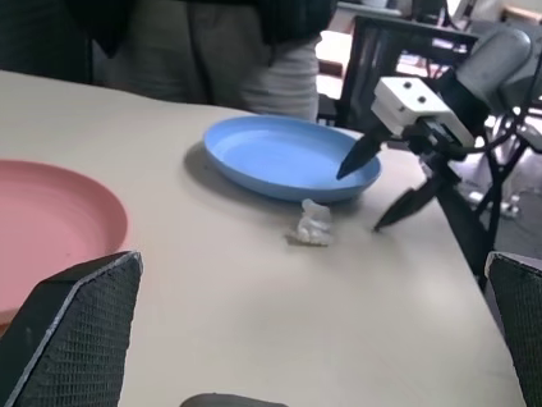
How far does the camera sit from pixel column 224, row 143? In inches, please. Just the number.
22.2
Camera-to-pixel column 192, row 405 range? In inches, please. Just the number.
8.9
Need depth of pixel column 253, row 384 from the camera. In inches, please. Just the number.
10.9
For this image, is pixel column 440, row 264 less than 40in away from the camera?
Yes.
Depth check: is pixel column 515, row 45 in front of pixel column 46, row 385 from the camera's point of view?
No.
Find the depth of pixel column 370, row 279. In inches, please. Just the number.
15.5
